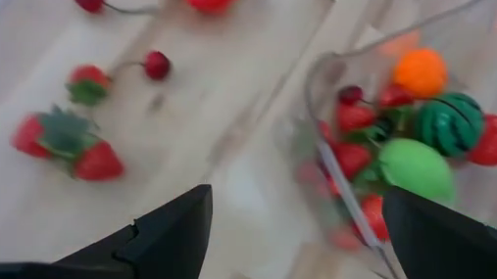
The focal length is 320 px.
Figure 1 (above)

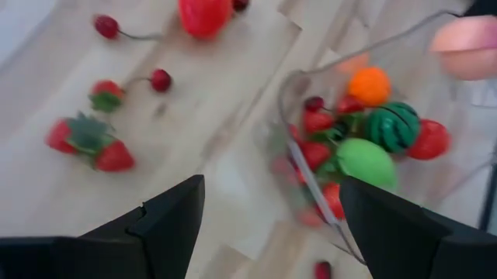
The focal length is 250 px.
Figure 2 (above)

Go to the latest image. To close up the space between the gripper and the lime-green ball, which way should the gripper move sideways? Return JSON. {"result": "right"}
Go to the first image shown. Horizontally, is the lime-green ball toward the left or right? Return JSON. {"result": "right"}
